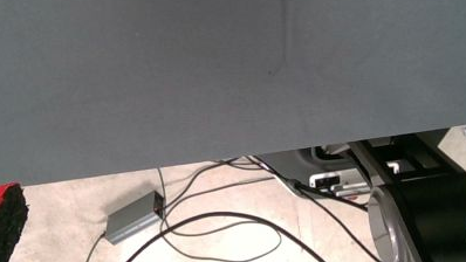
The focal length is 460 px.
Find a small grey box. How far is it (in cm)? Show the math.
Pixel: (145, 211)
Edges: (106, 233), (163, 201)
Span in the image = √((163 − 106)² + (233 − 201)²) = 65 px
Actual span ≈ 22.1 cm
Distance = focal length × actual span ÷ span in the image = 460 × 22.1 ÷ 65 = 156.4 cm
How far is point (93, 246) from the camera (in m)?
1.663
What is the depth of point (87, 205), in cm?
156.5
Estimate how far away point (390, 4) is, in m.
0.268
